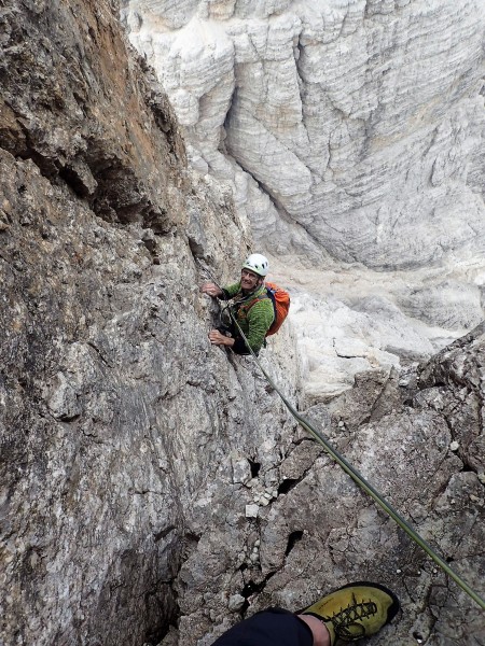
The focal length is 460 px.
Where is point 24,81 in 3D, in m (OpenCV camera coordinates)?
(-1.67, -1.85, 3.51)

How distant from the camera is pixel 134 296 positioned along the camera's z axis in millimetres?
4277

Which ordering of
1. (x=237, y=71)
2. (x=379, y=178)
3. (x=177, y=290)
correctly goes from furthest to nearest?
(x=379, y=178) → (x=237, y=71) → (x=177, y=290)

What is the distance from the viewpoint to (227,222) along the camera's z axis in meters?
8.53

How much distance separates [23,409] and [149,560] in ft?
5.34

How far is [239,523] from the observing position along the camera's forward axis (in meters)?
4.05

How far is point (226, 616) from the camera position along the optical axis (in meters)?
3.57

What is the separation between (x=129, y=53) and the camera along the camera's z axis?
554cm

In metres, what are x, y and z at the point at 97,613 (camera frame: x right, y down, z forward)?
(-0.97, 1.94, 3.07)

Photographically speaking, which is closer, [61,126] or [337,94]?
[61,126]

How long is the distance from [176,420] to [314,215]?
21054 millimetres

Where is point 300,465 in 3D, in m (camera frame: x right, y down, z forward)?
(0.56, 1.38, 4.41)

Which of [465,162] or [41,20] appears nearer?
[41,20]

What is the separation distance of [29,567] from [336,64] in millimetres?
21386

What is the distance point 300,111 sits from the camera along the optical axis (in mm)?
20344

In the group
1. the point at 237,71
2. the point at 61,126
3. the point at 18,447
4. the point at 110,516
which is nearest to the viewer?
the point at 18,447

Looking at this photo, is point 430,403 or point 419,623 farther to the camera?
point 430,403

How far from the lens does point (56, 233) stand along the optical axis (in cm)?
364

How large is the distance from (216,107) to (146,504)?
19.4 m

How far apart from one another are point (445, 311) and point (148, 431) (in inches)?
806

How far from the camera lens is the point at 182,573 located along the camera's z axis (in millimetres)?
3701

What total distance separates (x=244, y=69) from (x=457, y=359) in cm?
1841

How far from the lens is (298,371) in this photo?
9.59 m
